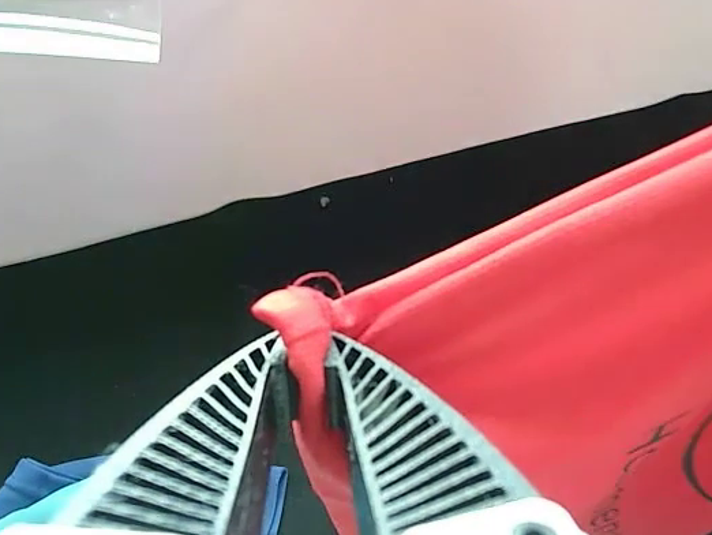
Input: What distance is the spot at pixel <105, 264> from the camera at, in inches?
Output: Around 22.8 inches
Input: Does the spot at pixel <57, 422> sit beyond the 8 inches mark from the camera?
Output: Yes
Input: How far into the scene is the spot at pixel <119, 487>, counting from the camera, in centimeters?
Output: Around 8.6 centimeters
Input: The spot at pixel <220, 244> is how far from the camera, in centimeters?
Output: Around 55.7 centimeters
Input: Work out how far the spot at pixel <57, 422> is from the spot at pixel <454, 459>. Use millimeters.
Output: Around 496 millimeters
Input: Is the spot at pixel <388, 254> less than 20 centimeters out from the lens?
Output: No
